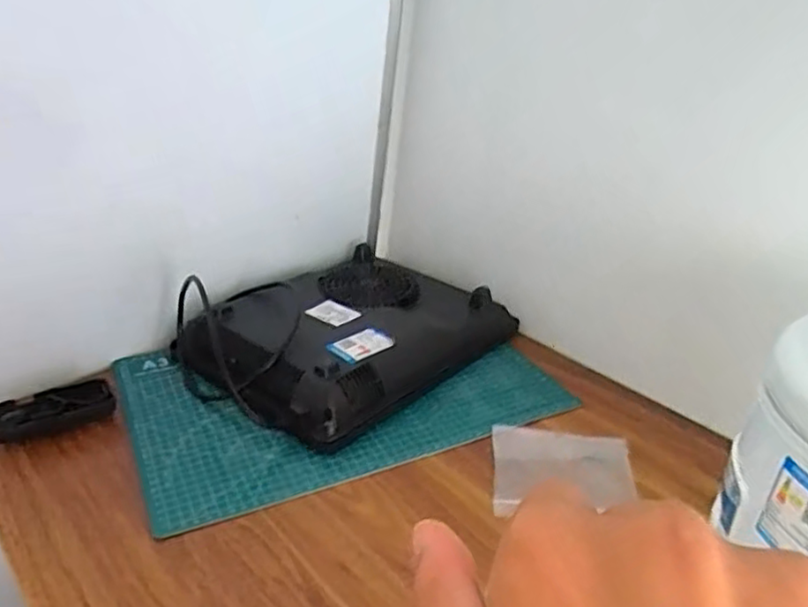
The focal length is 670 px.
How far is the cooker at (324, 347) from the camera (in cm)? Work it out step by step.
Opposite edges: (185, 384), (519, 321)
Actual size ≈ 40.1 cm
Size in the image = √((519 − 185)² + (384 − 321)²) = 340 px
Depth = focal length × actual size ÷ size in the image = 670 × 40.1 ÷ 340 = 79.0 cm
